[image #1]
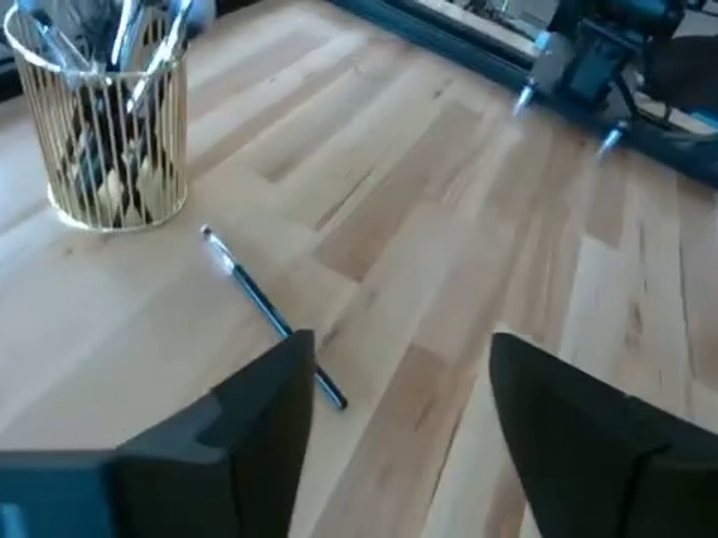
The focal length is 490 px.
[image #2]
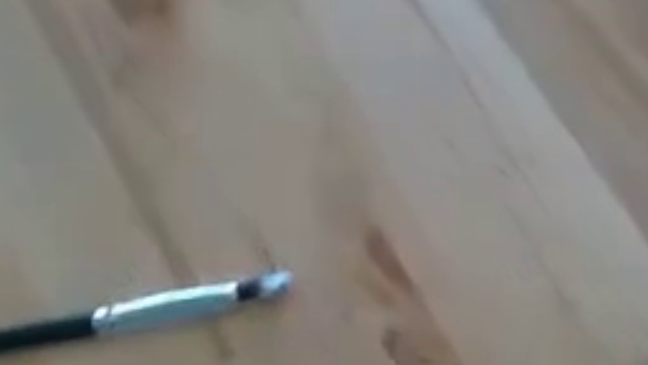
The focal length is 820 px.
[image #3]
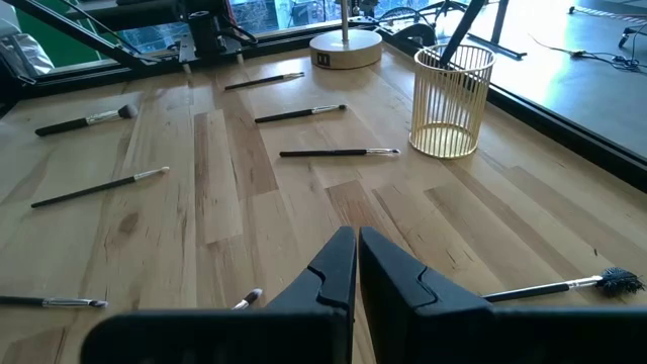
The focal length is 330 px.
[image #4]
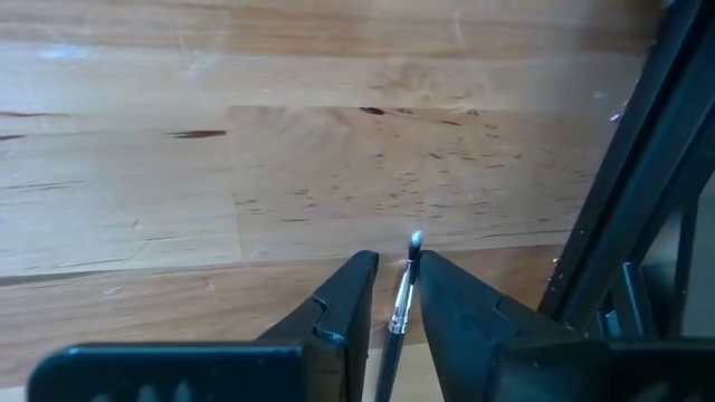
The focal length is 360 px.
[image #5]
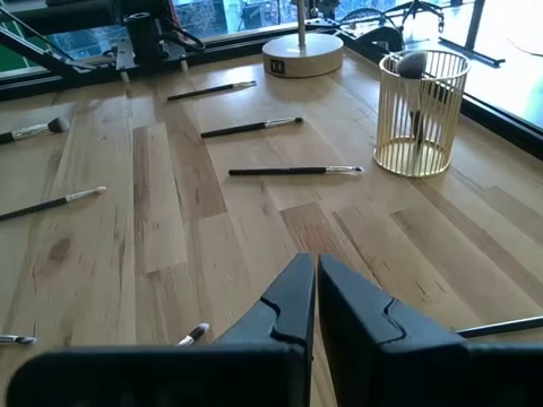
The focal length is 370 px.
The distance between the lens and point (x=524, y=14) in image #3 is 355.8 cm.
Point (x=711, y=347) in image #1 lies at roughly 34.4 cm from the camera.
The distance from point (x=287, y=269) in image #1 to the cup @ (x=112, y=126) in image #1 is 12.0 cm.
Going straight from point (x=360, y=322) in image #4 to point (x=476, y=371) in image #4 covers 2.5 cm.
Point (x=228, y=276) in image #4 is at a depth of 9.1 cm.
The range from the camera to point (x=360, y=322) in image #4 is 7.8 cm.
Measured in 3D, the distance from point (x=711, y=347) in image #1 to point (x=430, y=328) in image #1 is 22.1 cm.
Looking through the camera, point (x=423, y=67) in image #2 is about 18.0 cm away.
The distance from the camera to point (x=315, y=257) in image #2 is 18.2 cm.
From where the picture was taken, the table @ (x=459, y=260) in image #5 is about 27.5 cm away.
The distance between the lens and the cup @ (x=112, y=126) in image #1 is 24.6 cm.
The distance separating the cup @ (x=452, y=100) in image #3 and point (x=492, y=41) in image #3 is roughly 334.5 cm.
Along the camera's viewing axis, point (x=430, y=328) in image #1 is 29.3 cm out.
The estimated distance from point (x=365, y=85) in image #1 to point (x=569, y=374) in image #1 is 43.4 cm.
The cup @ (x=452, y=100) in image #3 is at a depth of 33.9 cm.
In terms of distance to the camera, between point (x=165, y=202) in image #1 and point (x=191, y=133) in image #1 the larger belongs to point (x=191, y=133) in image #1.
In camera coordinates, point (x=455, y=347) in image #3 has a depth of 4.4 cm.
